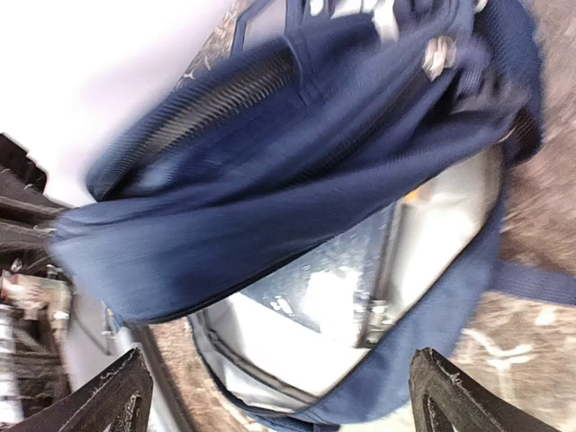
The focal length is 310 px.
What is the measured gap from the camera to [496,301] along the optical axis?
0.19 meters

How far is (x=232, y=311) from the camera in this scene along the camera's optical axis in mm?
314

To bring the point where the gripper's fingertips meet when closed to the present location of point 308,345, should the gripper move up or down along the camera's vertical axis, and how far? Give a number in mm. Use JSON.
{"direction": "down", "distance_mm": 54}

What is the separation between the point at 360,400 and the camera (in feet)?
0.62

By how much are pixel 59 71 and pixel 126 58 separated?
0.491ft

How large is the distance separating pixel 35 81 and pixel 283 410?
2.329 feet

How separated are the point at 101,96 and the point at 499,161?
27.86 inches

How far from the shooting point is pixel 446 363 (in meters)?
0.08

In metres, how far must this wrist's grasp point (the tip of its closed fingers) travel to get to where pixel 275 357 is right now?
0.18

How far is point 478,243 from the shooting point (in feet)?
0.58

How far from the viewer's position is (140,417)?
0.273 feet

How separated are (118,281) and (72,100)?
66.0cm

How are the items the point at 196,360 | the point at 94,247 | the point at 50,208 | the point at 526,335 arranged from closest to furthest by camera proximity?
1. the point at 94,247
2. the point at 50,208
3. the point at 526,335
4. the point at 196,360

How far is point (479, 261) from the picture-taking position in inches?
6.83

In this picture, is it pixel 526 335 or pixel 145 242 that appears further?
pixel 526 335

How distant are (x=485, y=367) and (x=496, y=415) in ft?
0.59

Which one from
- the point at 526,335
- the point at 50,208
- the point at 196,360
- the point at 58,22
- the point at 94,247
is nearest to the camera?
the point at 94,247

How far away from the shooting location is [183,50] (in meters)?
0.61

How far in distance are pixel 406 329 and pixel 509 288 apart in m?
0.09

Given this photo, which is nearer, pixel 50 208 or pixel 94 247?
pixel 94 247

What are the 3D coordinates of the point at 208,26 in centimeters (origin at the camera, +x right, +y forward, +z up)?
(-16.4, 60.5, 43.6)

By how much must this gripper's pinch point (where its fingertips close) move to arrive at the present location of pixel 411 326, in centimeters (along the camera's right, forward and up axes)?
(8.8, 9.2, -2.2)

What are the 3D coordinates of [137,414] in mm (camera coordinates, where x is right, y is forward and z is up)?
(-48, 82, -67)

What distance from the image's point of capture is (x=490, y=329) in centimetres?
18.5

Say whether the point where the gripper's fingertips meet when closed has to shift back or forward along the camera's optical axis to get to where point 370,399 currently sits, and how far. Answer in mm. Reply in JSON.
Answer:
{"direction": "forward", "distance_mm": 95}

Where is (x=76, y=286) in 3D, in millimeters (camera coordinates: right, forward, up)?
(-568, 721, -197)
